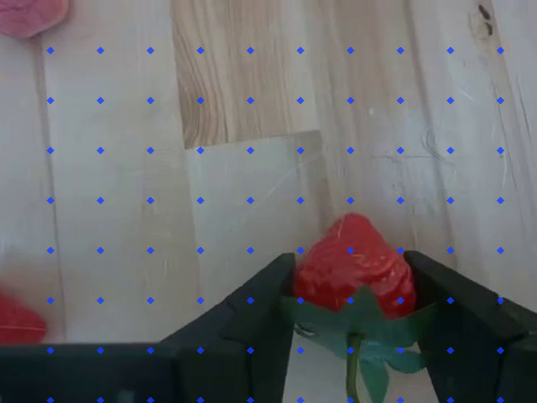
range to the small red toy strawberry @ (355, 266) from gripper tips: 0.025 meters
